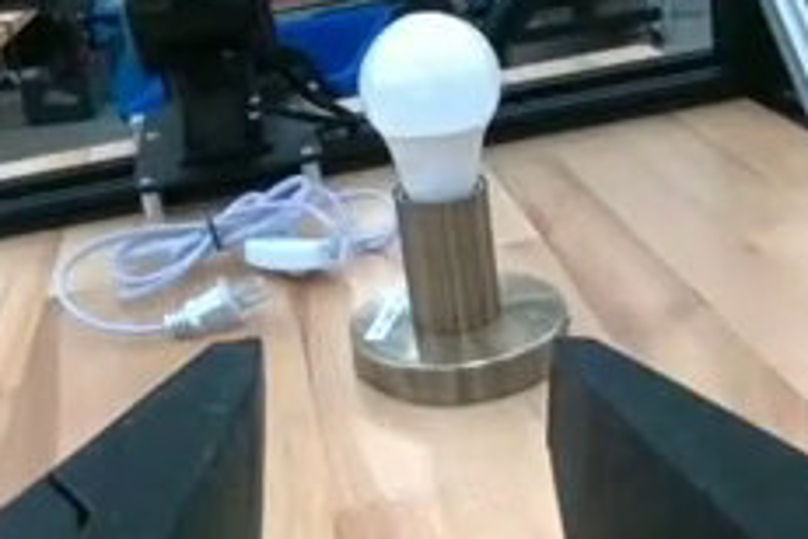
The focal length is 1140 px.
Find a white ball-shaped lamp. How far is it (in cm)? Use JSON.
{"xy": [428, 61], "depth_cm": 45.5}
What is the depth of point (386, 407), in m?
0.481
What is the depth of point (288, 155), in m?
0.750
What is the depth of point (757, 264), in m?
0.546
